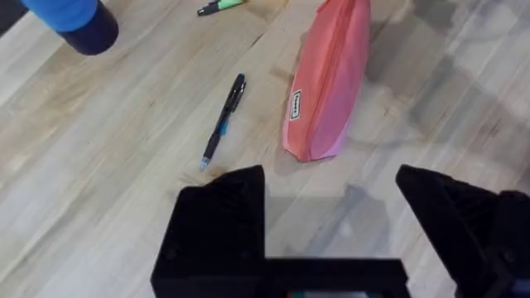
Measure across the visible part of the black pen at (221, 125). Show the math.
Actual size: about 14.2 cm
Endpoints: (203, 169), (243, 75)
Apparent size = sqrt((243 - 203)^2 + (169 - 75)^2) = 102 px
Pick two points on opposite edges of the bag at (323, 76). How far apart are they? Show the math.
Actual size: about 7.8 cm
Endpoints: (297, 69), (359, 87)
Apparent size = sqrt((359 - 297)^2 + (87 - 69)^2) = 65 px
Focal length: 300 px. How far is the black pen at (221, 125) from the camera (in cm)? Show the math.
Distance from the camera = focal length * actual size / apparent size = 300 * 14.2 / 102 = 41.8 cm
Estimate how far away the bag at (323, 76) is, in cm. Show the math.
Distance from the camera = focal length * actual size / apparent size = 300 * 7.8 / 65 = 36.0 cm
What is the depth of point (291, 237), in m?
0.378
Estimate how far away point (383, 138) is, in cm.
40.3
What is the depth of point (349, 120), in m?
0.411
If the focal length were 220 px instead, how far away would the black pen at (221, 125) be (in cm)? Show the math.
Distance from the camera = focal length * actual size / apparent size = 220 * 14.2 / 102 = 30.6 cm
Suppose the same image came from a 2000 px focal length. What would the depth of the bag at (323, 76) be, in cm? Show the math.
Distance from the camera = focal length * actual size / apparent size = 2000 * 7.8 / 65 = 240.0 cm
